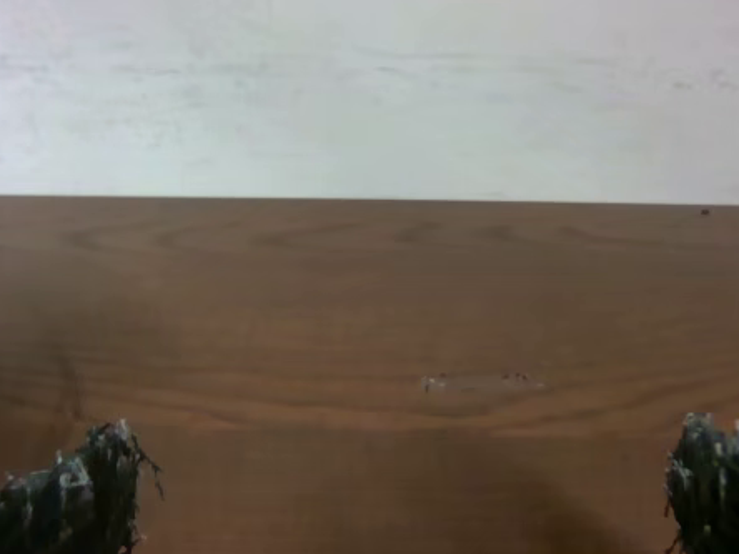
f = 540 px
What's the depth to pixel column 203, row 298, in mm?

About 451 millimeters.

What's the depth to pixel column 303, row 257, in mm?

About 507 millimeters.

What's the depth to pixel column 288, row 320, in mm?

About 420 millimeters.

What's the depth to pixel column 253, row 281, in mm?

About 470 millimeters.

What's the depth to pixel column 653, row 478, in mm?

About 287 millimeters.

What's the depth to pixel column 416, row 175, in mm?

About 601 millimeters.

